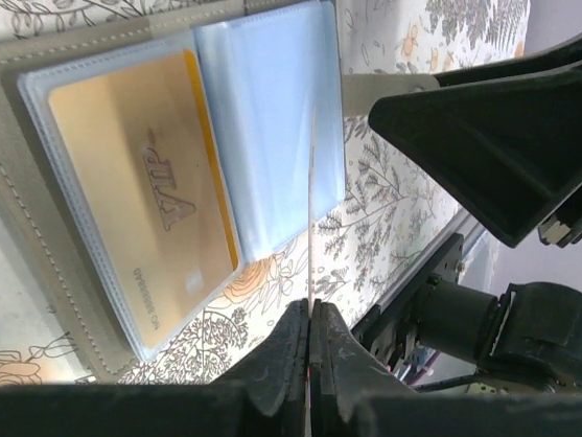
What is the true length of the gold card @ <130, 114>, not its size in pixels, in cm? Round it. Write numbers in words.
Eight centimetres.
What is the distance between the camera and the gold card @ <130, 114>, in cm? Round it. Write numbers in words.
Thirteen centimetres.
